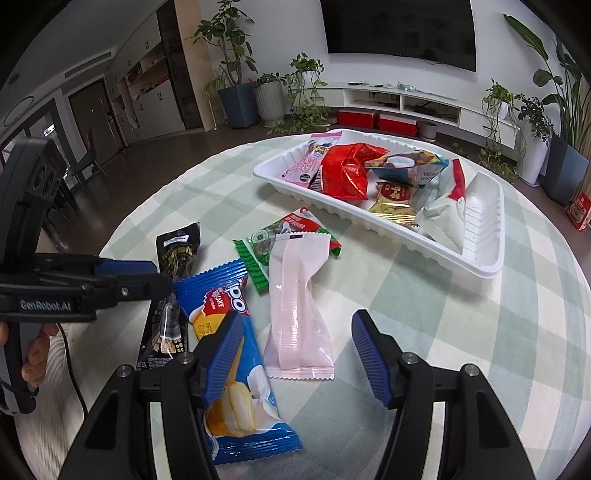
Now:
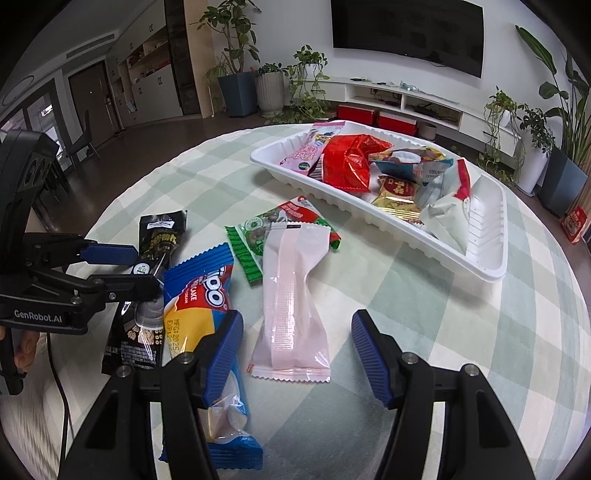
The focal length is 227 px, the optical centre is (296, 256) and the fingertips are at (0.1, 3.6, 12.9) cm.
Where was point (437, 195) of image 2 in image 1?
[434, 196]
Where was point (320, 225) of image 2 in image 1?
[321, 234]
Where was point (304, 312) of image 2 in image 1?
[307, 315]
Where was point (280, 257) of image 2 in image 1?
[284, 266]
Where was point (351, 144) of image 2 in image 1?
[347, 154]
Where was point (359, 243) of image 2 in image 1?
[360, 249]
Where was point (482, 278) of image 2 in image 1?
[479, 275]
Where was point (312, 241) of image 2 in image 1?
[313, 249]
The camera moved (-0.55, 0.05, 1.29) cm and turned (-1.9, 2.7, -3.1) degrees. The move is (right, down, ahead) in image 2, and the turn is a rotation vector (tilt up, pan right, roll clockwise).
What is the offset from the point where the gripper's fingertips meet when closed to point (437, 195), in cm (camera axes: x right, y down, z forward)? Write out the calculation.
In image 1: (434, 196)
Lens distortion: too large to triangulate
Depth by eye ≈ 18.2 cm
Right of the camera ≈ 13.5 cm
Down from the camera ≈ -5.8 cm
From the fingertips = (right, down, depth) - fingertips = (13.5, -5.8, 18.2) - (0.1, 3.6, 12.9) = (13.4, -9.4, 5.3) cm
Between the fingers? no
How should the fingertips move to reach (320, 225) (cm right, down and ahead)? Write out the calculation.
In image 1: (321, 234)
Lens distortion: small
Corrected for the turn = (321, 234) rotated by (1.9, -2.7, 3.1) degrees = (312, 228)
Shift in x = 312 - 320 = -8 px, too small to triangulate
Depth by eye ≈ 16.3 cm
Right of the camera = (x - centre x) * depth / focal length = (320 - 296) * 16.3 / 227 = 1.7 cm
Down from the camera = (y - centre y) * depth / focal length = (225 - 256) * 16.3 / 227 = -2.2 cm
From the fingertips = (right, down, depth) - fingertips = (1.7, -2.2, 16.3) - (0.1, 3.6, 12.9) = (1.6, -5.8, 3.4) cm
Between the fingers? no
